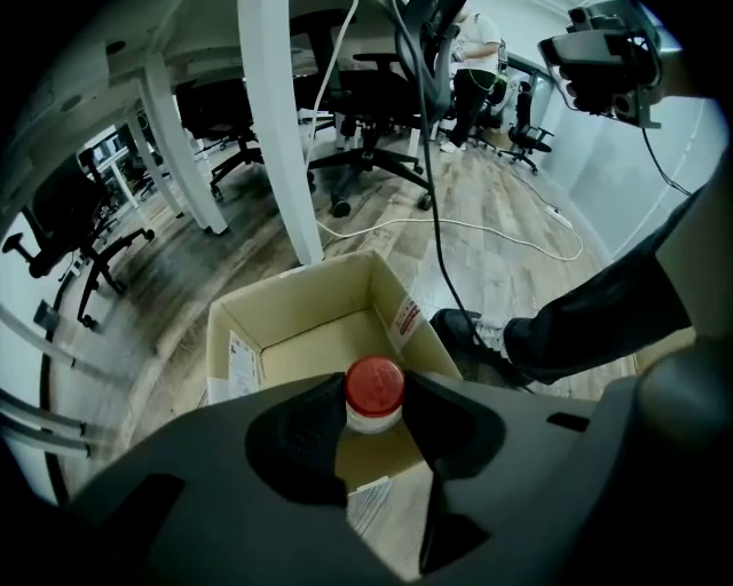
How far does the camera sit from pixel (497,220)? Answer in a sentence.
The estimated depth of pixel (497,220) from the camera is 67.0 centimeters.
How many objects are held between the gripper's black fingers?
There is one object held between the fingers.
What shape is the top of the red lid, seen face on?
Round, like a disc
How far off is pixel (449,323) from whoever took this picture? Answer in a sentence.
The image puts pixel (449,323) at a depth of 33.5 centimeters.
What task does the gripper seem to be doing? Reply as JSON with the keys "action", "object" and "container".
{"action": "placing into or lifting out", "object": "red-capped container", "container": "open cardboard box"}
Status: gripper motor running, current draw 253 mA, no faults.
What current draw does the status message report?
253 mA
Depth-wise, the upright red-capped bottle located at (376,387) or pixel (431,261): which comes first? Answer in a sentence.
Looking at the upright red-capped bottle located at (376,387) and pixel (431,261), the camera sits closer to the upright red-capped bottle located at (376,387).
